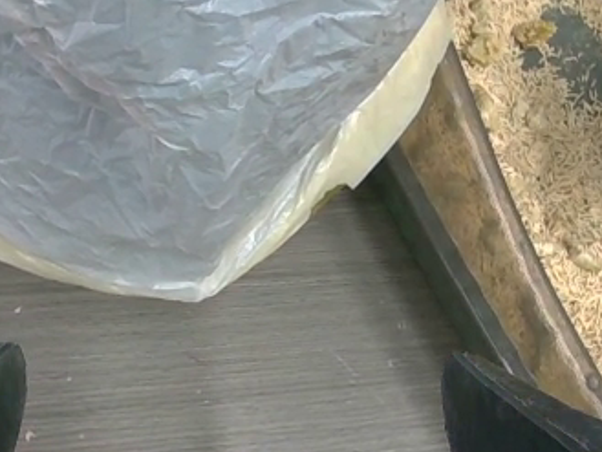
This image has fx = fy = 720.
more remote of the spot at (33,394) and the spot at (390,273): The spot at (390,273).
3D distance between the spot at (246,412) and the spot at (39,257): 0.150 metres.
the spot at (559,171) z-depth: 0.443 metres.
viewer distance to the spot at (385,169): 0.386 metres.
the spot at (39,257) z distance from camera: 0.271 metres.
